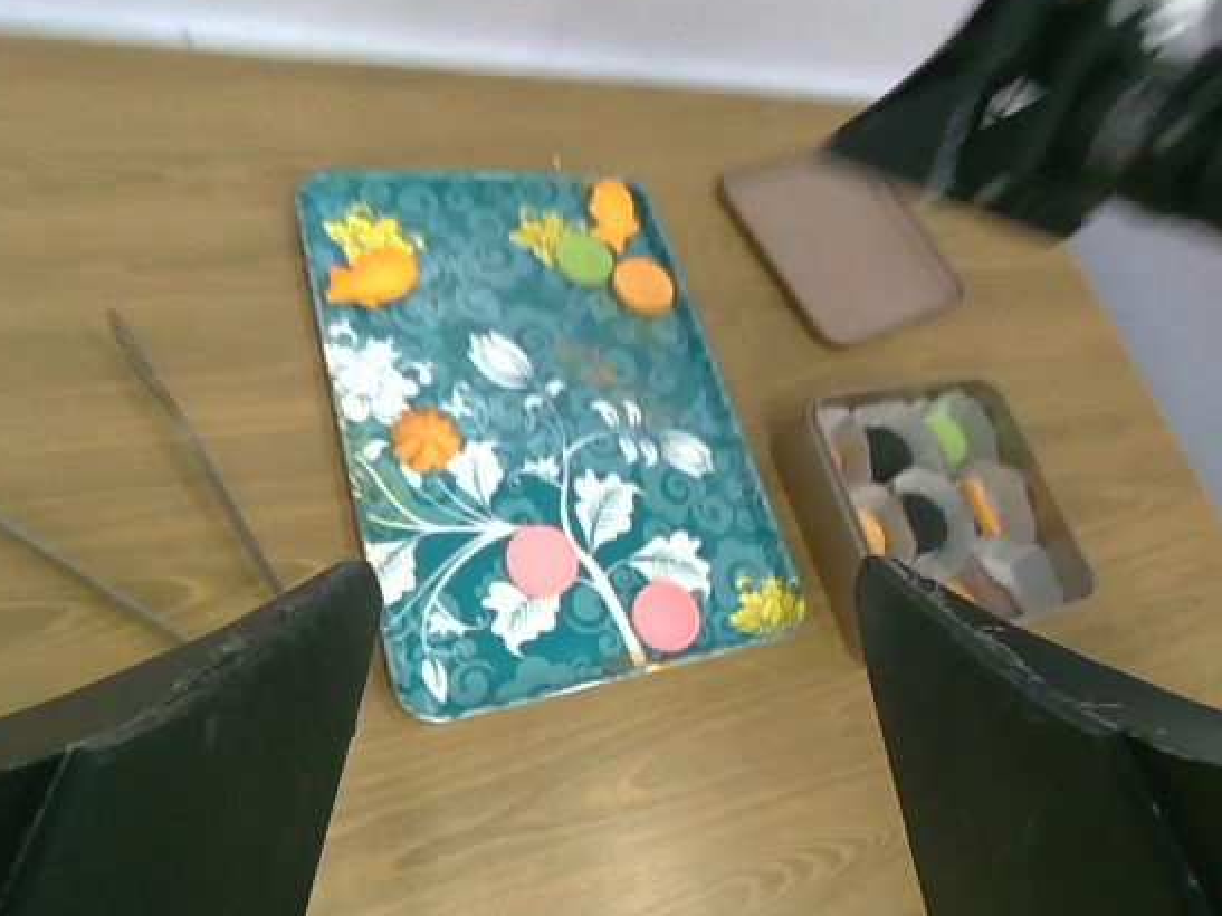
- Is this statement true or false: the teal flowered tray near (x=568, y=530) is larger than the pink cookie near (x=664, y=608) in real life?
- True
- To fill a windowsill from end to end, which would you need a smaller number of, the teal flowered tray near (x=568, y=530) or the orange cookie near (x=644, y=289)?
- The teal flowered tray
